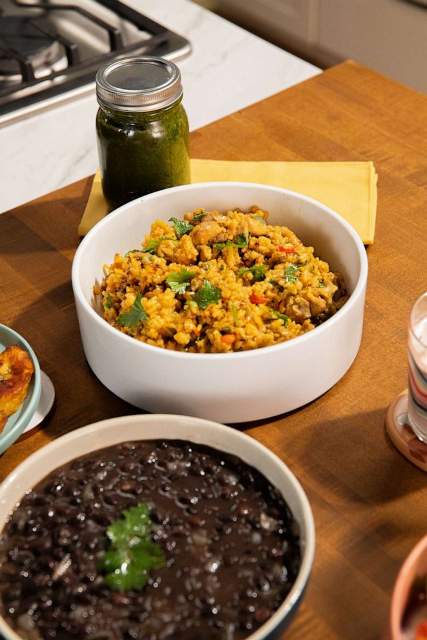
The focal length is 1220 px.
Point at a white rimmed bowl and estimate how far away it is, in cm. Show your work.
Position in the image: (221, 371)
Edge pixels: (79, 319), (361, 309)
Apparent span = √((361 − 79)² + (319 − 309)²) = 282 px
True span ≈ 22.2 cm
Depth = focal length × true span ÷ apparent span = 1220 × 22.2 ÷ 282 = 96.0 cm
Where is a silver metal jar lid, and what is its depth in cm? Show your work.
Position in the image: (138, 84)
Edge pixels: (96, 86), (180, 81)
Apparent span = √((180 − 96)² + (86 − 81)²) = 84 px
True span ≈ 7.3 cm
Depth = focal length × true span ÷ apparent span = 1220 × 7.3 ÷ 84 = 106.0 cm
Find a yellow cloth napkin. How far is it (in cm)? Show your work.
Position in the image: (285, 175)
Edge pixels: (91, 190), (375, 185)
Apparent span = √((375 − 91)² + (190 − 185)²) = 284 px
True span ≈ 27.7 cm
Depth = focal length × true span ÷ apparent span = 1220 × 27.7 ÷ 284 = 119.0 cm
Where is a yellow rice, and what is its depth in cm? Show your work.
Position in the image: (236, 278)
Edge pixels: (100, 291), (342, 280)
Apparent span = √((342 − 100)² + (291 − 280)²) = 242 px
True span ≈ 19.6 cm
Depth = focal length × true span ÷ apparent span = 1220 × 19.6 ÷ 242 = 98.8 cm
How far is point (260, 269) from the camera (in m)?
0.992
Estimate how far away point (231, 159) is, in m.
1.246
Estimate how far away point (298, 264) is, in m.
1.003
